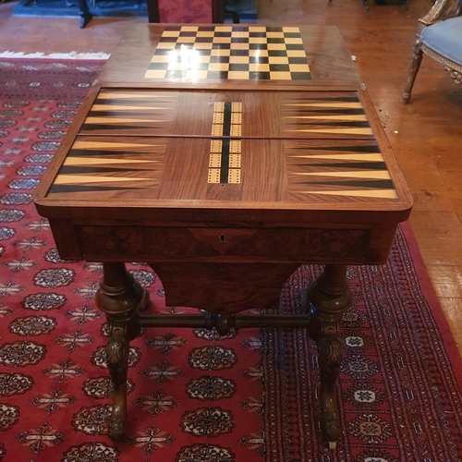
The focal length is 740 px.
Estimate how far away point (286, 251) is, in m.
1.227
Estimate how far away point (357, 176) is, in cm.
123.8
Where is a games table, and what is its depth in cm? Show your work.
Pixel: (226, 188)
Opposite edges: (42, 180), (411, 202)
Span in the image = √((411 − 42)² + (202 − 180)²) = 370 px
True span ≈ 65.2 cm
Distance from the camera = focal length × true span / span in the image = 740 × 65.2 / 370 = 130.4 cm
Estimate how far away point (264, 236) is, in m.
1.207
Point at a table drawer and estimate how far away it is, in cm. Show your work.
Pixel: (222, 243)
Opposite edges: (78, 240), (369, 243)
Span in the image = √((369 − 78)² + (243 − 240)²) = 291 px
True span ≈ 47.7 cm
Distance from the camera = focal length × true span / span in the image = 740 × 47.7 / 291 = 121.3 cm
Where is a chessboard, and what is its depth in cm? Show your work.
Pixel: (229, 53)
Opposite edges: (153, 54), (305, 53)
Span in the image = √((305 − 153)² + (54 − 53)²) = 152 px
True span ≈ 34.3 cm
Distance from the camera = focal length × true span / span in the image = 740 × 34.3 / 152 = 167.0 cm
